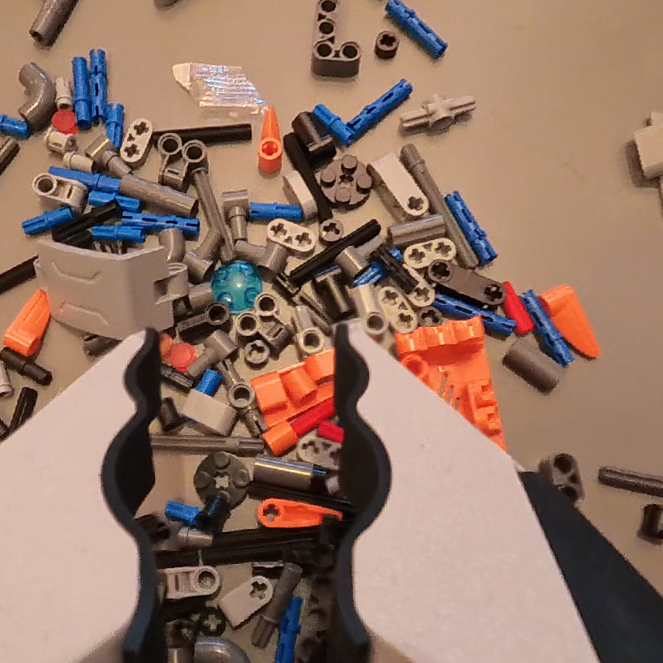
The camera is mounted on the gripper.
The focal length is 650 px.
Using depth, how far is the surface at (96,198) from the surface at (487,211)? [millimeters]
Roughly 120mm.
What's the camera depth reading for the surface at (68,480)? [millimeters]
The camera is 85mm from the surface at (68,480).
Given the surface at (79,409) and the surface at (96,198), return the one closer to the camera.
the surface at (79,409)
